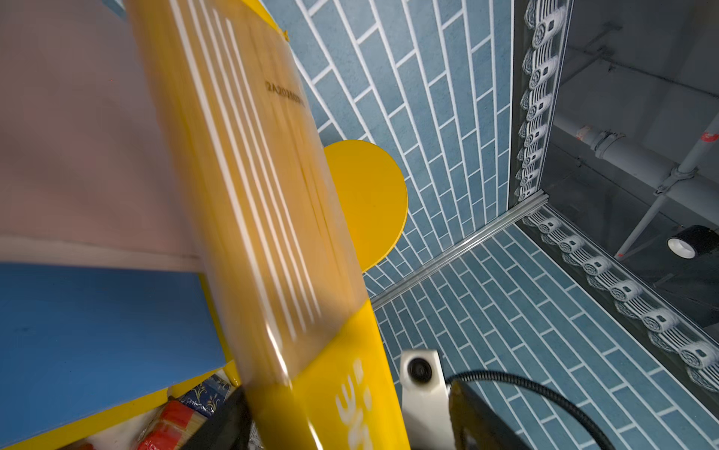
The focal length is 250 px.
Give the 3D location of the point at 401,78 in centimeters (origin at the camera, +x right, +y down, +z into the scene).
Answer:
(8.6, -25.9, 41.8)

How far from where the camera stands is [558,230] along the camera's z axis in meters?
0.763

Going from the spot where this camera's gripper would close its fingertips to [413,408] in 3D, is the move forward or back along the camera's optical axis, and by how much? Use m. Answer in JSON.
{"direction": "forward", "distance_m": 0.109}

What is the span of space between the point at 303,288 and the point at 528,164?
822mm

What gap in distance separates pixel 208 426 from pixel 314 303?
0.140ft

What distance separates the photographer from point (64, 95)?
0.357 ft

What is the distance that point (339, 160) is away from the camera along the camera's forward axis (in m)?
0.396

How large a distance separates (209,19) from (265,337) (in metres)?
0.100

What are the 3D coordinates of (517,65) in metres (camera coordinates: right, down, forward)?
(0.314, -0.314, 0.471)

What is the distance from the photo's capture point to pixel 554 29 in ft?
1.451

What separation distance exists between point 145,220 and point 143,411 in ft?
1.505

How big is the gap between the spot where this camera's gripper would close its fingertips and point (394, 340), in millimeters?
846

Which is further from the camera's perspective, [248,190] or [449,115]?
[449,115]

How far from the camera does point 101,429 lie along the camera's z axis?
355 millimetres

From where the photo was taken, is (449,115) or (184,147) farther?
(449,115)

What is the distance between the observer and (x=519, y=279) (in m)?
0.765

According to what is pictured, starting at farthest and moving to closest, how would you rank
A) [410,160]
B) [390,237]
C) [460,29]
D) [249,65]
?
[410,160] → [460,29] → [390,237] → [249,65]

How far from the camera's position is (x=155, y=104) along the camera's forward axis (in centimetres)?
7.9

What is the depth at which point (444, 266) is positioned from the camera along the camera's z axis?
898mm

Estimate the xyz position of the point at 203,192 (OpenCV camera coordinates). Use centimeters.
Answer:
(-4.4, -1.5, 7.5)

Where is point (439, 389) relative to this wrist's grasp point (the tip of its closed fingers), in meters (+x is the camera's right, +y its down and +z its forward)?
(0.071, 0.052, 0.101)

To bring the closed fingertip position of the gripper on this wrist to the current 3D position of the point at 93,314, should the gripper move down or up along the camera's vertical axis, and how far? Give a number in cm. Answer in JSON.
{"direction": "down", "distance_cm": 2.5}

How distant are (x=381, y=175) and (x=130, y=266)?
1.054 feet

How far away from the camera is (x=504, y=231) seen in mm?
843

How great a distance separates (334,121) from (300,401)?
43.1 centimetres

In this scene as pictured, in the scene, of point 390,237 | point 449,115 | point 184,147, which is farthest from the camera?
point 449,115

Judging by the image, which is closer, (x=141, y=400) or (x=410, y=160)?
(x=141, y=400)
